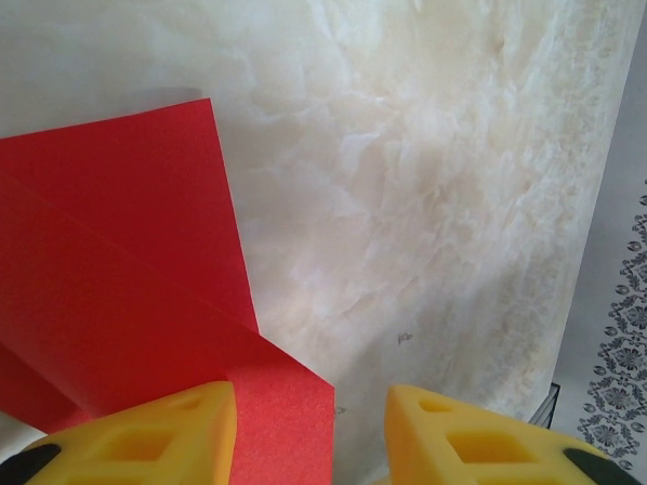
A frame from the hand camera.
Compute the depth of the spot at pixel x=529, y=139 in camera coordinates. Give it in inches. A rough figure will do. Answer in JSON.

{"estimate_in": 11}

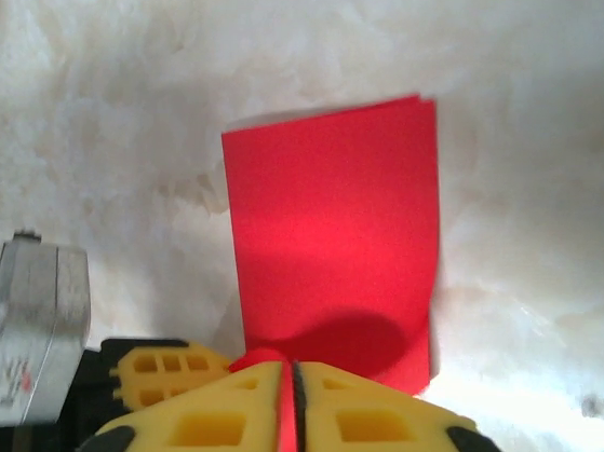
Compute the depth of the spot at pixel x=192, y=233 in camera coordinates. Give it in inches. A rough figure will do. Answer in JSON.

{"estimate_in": 9}

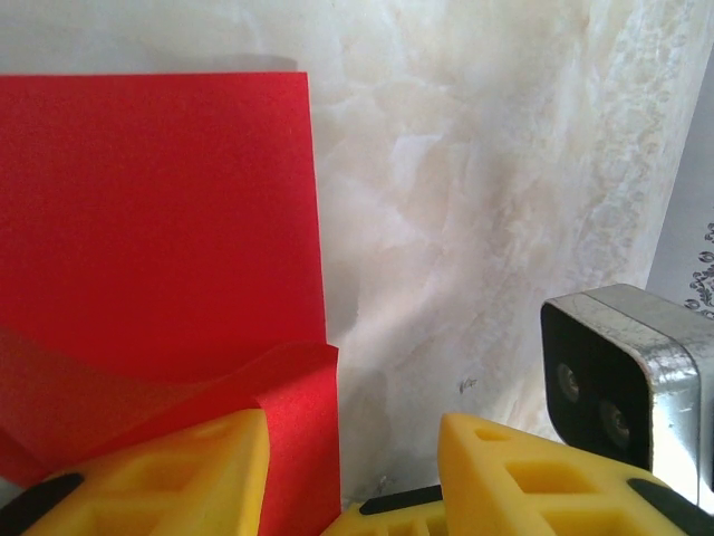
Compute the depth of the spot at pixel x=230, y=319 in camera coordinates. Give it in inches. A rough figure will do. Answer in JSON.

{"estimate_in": 3}

